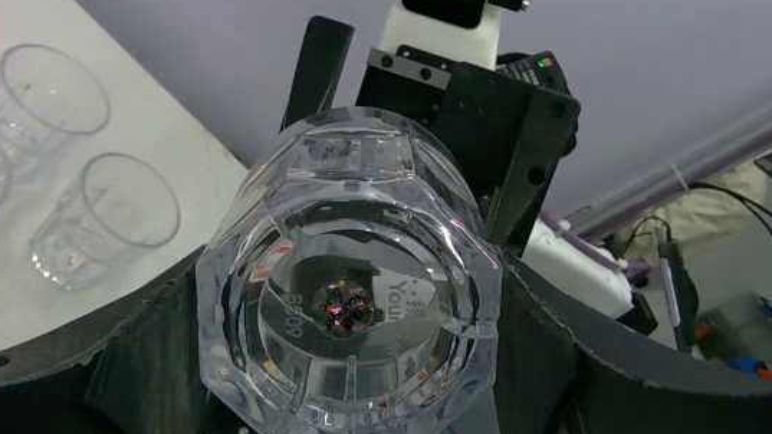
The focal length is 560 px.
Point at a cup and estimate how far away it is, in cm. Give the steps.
Location: (118, 211)
Edges: (76, 178), (122, 263)
Apparent size = sqrt((122 - 76)^2 + (263 - 178)^2) = 97 px
True size: about 8.6 cm
Depth = focal length * true size / apparent size = 560 * 8.6 / 97 = 49.6 cm
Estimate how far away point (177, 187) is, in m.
0.60
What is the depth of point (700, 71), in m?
0.67
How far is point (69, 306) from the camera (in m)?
0.43
